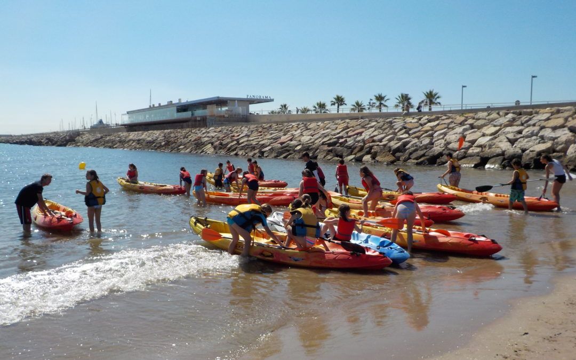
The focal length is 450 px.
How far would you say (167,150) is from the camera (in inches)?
2500

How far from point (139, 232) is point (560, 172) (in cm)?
1245

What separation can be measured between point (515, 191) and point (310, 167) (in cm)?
637

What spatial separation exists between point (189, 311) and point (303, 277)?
2.30m

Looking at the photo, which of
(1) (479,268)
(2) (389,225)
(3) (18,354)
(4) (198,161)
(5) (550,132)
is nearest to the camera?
(3) (18,354)

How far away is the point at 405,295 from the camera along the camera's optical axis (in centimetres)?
702

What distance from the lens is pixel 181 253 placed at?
384 inches

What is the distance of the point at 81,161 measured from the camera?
47.5 m

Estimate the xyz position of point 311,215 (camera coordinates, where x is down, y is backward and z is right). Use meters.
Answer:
(0.68, -8.64, 0.44)

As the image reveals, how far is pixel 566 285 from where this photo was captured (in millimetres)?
7035

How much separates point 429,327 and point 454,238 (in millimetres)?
4084

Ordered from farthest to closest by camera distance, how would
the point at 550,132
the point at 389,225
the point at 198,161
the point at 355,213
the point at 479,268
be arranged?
the point at 198,161, the point at 550,132, the point at 355,213, the point at 389,225, the point at 479,268

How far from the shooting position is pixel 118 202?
58.4 ft

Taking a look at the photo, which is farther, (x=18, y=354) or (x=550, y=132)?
(x=550, y=132)

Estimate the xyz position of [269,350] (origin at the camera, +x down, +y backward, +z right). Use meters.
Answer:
(1.98, -5.23, -0.21)

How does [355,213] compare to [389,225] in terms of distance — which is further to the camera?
[355,213]

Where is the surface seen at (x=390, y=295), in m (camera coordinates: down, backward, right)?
(1.81, -7.04, 1.59)

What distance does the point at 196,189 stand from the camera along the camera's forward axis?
16.5m

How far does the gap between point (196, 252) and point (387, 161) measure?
2636 centimetres

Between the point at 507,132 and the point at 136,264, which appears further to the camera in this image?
the point at 507,132

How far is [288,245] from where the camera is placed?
903 cm

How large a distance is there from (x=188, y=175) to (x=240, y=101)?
52375 mm

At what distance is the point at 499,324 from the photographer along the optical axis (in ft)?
18.5
